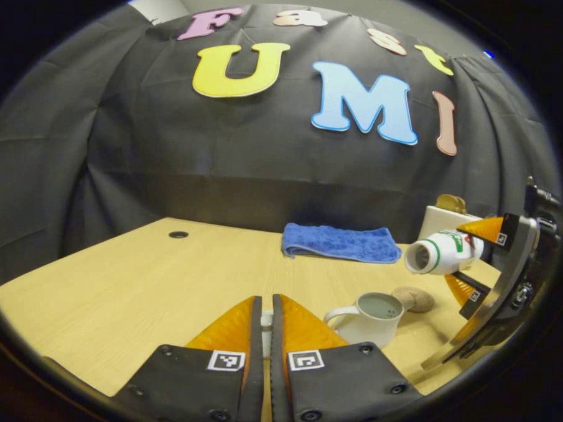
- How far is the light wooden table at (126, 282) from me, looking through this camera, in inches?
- The depth is 9.6in.
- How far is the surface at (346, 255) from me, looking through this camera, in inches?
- The depth is 19.4in.
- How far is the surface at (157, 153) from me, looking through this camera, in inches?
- The depth is 23.0in.
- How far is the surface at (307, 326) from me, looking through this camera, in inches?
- The depth is 3.7in.
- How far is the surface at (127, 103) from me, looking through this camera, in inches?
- The depth is 19.8in.
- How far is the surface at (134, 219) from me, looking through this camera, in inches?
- The depth is 25.6in.
